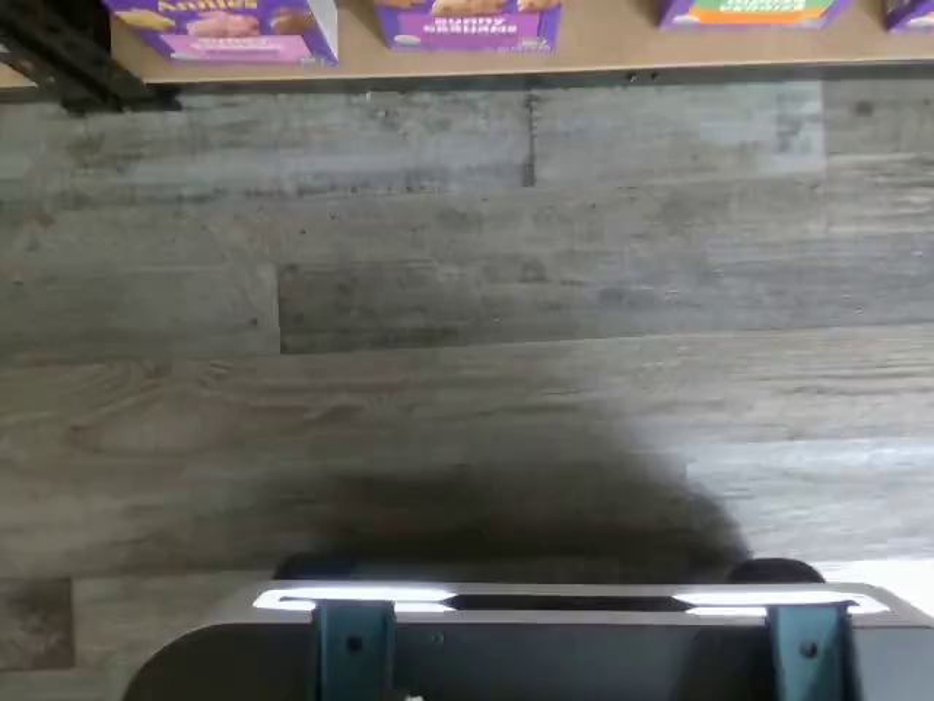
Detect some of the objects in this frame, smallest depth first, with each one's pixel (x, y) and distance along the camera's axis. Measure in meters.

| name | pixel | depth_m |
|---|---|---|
| wooden shelf | [594, 35] | 0.736 |
| wooden shelf | [9, 79] | 0.748 |

